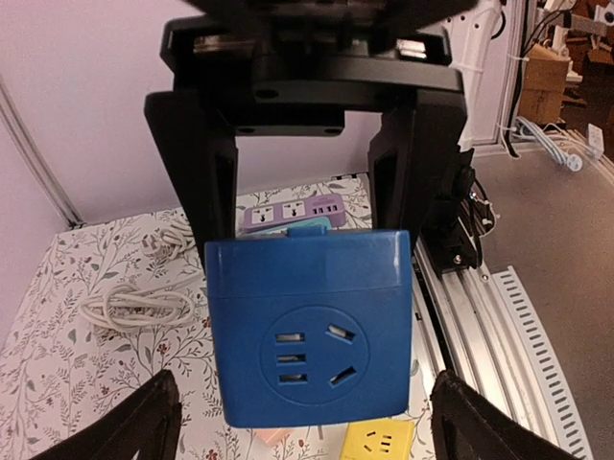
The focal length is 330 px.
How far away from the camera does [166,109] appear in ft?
0.30

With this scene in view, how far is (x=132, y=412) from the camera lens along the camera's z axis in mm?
66

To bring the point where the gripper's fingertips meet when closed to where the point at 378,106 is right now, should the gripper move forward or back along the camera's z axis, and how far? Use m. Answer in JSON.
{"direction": "forward", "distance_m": 0.017}

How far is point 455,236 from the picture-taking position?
44.3 centimetres

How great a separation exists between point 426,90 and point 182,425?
395 millimetres

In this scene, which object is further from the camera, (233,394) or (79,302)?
(79,302)

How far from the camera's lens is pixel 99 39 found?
17.00 inches

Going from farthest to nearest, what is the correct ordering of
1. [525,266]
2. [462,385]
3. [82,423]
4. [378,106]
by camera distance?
[525,266] > [82,423] > [378,106] > [462,385]

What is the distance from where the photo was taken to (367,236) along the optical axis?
0.288 ft

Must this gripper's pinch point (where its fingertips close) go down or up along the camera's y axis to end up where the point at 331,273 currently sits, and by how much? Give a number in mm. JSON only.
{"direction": "up", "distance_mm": 40}

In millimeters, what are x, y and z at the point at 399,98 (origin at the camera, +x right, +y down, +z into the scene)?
(32, -42, 101)

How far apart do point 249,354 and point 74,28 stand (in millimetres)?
634

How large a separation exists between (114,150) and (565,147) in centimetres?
99.7

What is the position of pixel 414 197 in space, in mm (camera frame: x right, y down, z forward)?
(37, -9, 105)

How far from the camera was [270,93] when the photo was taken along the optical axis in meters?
0.10

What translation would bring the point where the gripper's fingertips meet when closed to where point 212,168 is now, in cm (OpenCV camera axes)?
(-2.9, -7.1, 0.7)

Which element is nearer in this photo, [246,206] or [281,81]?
[281,81]

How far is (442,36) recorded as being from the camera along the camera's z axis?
9.3 cm

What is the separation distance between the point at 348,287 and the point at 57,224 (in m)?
0.82

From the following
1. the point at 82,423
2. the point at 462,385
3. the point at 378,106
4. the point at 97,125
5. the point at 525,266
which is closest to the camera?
the point at 462,385

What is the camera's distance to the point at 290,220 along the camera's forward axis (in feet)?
1.61

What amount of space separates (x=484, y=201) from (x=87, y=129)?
2.485 ft

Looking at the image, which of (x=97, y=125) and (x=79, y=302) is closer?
(x=79, y=302)

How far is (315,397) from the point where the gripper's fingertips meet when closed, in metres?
0.007

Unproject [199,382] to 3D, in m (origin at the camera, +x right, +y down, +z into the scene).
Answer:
(-0.128, 0.192, 0.353)

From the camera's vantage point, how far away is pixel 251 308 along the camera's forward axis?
0.09m
